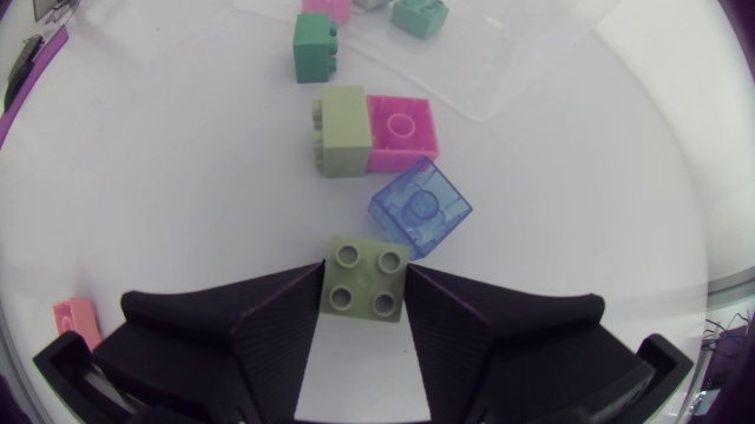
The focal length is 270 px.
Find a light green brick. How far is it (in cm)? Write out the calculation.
Location: (367, 277)
Edge pixels: (358, 318), (370, 239)
Size in the image = √((370 - 358)² + (318 - 239)²) = 80 px
True size ≈ 3.7 cm
Depth = focal length · true size / size in the image = 270 · 3.7 / 80 = 12.5 cm
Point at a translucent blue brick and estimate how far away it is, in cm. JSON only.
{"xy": [420, 206], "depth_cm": 10.8}
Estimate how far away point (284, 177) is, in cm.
12.7
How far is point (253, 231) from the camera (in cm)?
11.7
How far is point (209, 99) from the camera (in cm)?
13.7
